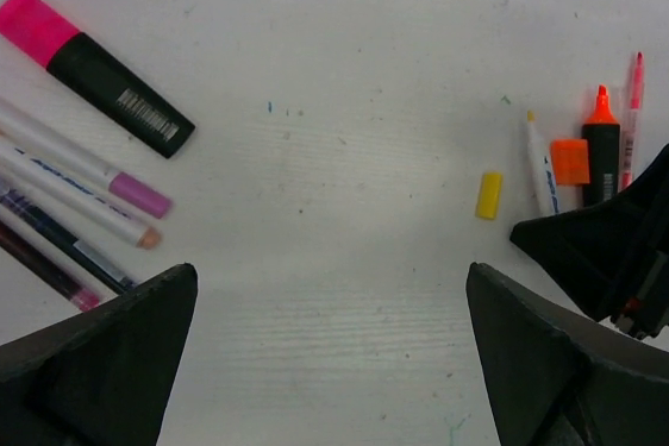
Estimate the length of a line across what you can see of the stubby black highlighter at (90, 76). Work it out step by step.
Actual span ≈ 2.6 cm
Edge pixels: (77, 93), (109, 53)
Span in pixels = √((109 - 77)² + (93 - 53)²) = 51 px
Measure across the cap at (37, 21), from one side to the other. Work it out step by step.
Actual span ≈ 2.5 cm
Edge pixels: (18, 46), (49, 6)
Span in pixels = √((49 - 18)² + (46 - 6)²) = 51 px
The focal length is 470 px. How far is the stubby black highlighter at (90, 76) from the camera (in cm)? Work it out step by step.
Distance from the camera = focal length × actual span / span in pixels = 470 × 2.6 / 51 = 24.0 cm
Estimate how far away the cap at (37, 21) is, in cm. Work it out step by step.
Distance from the camera = focal length × actual span / span in pixels = 470 × 2.5 / 51 = 23.0 cm
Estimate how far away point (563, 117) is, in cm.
33.0
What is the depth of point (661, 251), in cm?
21.8
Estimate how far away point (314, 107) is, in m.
0.280
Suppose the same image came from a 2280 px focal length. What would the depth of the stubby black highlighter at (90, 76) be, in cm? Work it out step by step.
Distance from the camera = focal length × actual span / span in pixels = 2280 × 2.6 / 51 = 116.2 cm
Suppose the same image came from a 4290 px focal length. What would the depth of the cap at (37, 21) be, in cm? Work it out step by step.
Distance from the camera = focal length × actual span / span in pixels = 4290 × 2.5 / 51 = 210.3 cm
